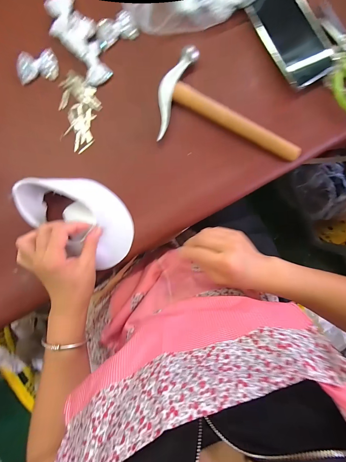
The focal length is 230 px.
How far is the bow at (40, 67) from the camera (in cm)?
35.4
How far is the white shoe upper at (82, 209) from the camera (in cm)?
35.4
